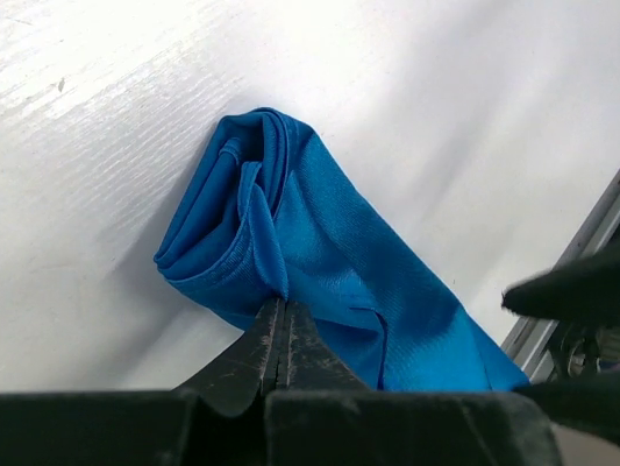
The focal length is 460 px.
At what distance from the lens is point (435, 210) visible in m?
0.260

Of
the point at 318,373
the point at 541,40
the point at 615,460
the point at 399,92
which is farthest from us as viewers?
the point at 615,460

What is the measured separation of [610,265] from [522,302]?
3.1 cm

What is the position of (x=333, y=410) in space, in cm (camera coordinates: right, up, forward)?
(0.2, -1.3, 3.2)

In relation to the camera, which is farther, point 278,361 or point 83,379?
point 83,379

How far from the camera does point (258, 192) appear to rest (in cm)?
15.3

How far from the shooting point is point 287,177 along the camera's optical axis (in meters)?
0.178

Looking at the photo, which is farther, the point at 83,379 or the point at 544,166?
the point at 544,166

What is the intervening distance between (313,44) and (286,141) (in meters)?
0.056

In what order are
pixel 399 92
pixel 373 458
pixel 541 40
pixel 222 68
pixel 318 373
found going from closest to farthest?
pixel 373 458 → pixel 318 373 → pixel 222 68 → pixel 399 92 → pixel 541 40

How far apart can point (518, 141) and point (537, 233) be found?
0.242 ft

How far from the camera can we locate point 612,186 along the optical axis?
1.360 feet

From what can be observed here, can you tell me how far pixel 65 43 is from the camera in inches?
5.60

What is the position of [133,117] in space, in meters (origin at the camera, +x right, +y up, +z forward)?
(-0.060, 0.039, 0.156)

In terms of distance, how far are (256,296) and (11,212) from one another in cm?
7.9

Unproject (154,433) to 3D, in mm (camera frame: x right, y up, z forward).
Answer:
(-11, -14, 31)

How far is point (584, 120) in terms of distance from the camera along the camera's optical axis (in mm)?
367

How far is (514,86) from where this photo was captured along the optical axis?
0.300 meters

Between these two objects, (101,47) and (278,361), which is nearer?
(278,361)

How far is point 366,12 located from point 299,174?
9.1cm

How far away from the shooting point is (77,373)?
15.0 cm

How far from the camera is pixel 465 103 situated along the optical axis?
269mm

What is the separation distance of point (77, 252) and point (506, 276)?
0.271 metres
